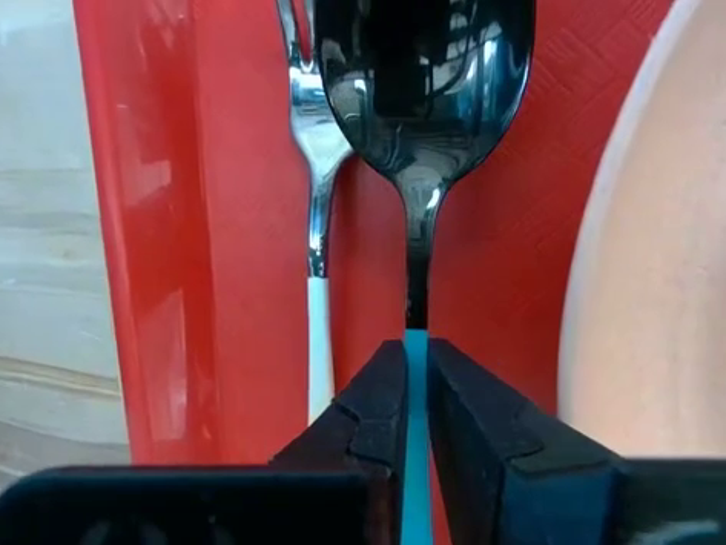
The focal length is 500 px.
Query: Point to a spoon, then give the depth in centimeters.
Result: x=425, y=89, 9.2cm
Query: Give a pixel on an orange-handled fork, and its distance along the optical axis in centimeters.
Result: I can't spot any orange-handled fork.
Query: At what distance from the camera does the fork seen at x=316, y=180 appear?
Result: It's about 13.0cm away.
